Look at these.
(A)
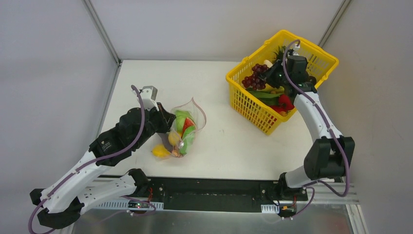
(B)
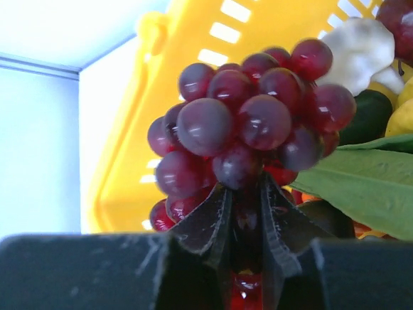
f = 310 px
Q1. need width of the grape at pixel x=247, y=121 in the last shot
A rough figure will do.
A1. 20 mm

